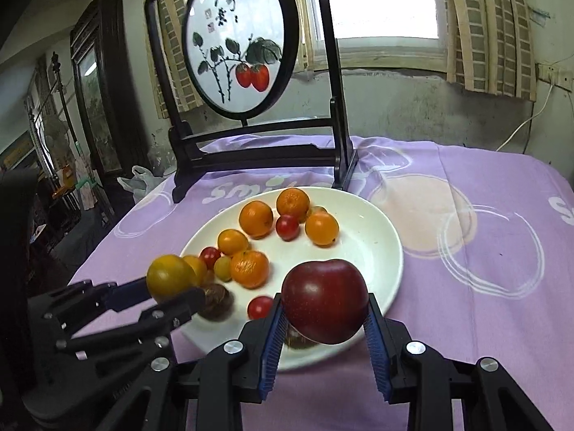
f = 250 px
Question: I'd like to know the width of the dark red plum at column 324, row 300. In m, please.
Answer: 0.037 metres

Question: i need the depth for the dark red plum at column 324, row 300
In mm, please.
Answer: 97 millimetres

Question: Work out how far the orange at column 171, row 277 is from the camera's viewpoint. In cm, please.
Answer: 14.2 centimetres

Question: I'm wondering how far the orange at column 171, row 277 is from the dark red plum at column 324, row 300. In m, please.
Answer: 0.111 metres

